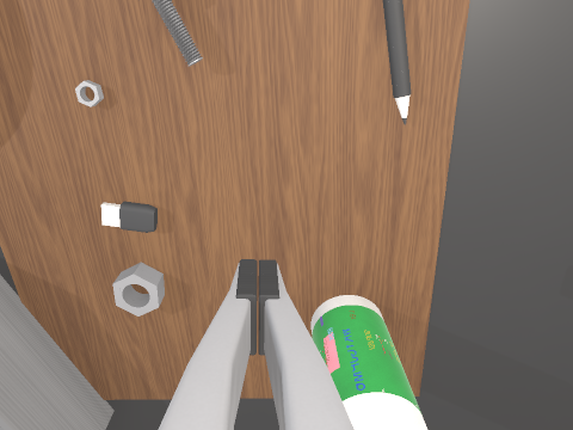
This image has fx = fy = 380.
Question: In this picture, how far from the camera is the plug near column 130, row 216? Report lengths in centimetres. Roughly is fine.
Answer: Depth: 30 centimetres.

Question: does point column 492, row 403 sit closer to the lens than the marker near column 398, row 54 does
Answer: No

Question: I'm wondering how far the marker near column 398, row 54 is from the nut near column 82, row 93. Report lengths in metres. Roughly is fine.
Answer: Around 0.23 metres.

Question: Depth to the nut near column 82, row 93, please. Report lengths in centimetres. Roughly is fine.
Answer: Roughly 27 centimetres from the viewpoint.

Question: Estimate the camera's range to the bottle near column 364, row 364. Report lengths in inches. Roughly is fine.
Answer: I'd estimate 11 inches.

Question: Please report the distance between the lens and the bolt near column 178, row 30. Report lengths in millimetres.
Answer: Roughly 245 millimetres.

